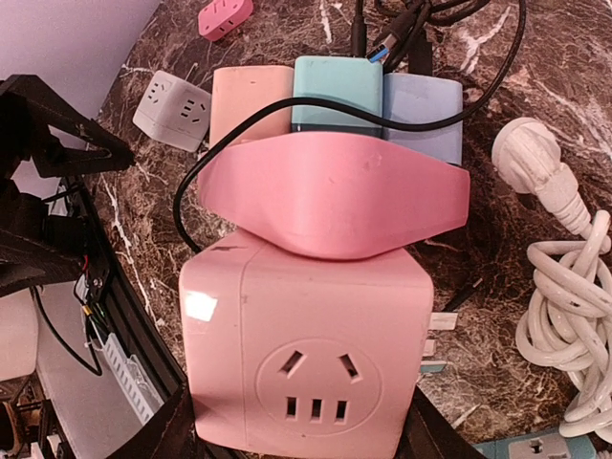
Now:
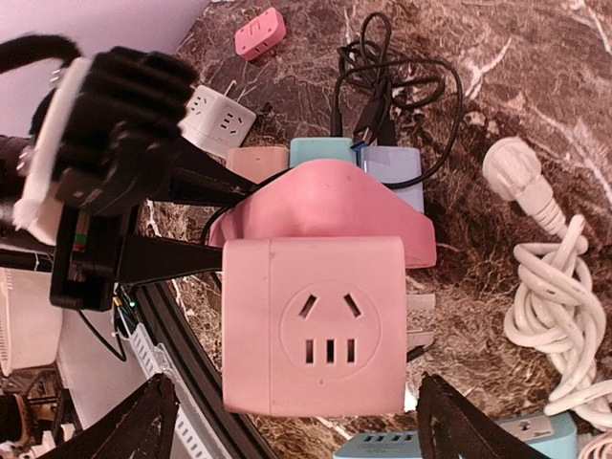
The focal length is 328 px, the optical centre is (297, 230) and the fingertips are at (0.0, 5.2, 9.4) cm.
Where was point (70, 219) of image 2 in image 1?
out of view
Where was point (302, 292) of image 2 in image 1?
[285, 347]
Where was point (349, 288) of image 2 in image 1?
[347, 348]
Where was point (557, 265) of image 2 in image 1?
[580, 270]
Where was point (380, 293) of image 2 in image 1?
[386, 356]
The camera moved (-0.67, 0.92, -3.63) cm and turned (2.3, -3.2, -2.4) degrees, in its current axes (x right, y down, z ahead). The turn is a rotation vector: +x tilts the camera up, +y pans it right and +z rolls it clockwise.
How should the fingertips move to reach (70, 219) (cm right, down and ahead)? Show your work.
Match in image 1: out of view, so can't triangulate
Depth by eye ~ 11.1 cm
Right of the camera ~ -9.2 cm
Down from the camera ~ -0.4 cm
Offset = (right, down, depth) - fingertips = (-9.2, -0.4, 11.1) - (0.0, 5.2, 9.4) = (-9.2, -5.6, 1.7) cm
Would closing now pinch that exact spot? no
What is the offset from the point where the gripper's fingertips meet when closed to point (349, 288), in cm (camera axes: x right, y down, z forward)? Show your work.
Match in image 1: (347, 348)
Lens distortion: small
Without the rotation = (347, 348) rotated by (-2.3, 3.2, 2.4) degrees = (361, 367)
Shift in y = 367 - 288 = 79 px
Pixels from centre = 367 - 230 = 137 px
Depth = (focal length * move down - pixels from centre * move ahead) / shift = (328 * 0.92 - 137 * (-3.63)) / 79 = (301.76 - (-497.31)) / 79 = 799.07 / 79 = 10.1 cm
Right of the camera = (x - centre x) * depth / focal length = (349 - 297) * 10.1 / 328 = 1.6 cm
Down from the camera = (y - centre y) * depth / focal length = (288 - 230) * 10.1 / 328 = 1.8 cm
Offset = (right, down, depth) - fingertips = (1.6, 1.8, 10.1) - (0.0, 5.2, 9.4) = (1.6, -3.4, 0.7) cm
Would closing now pinch that exact spot? no
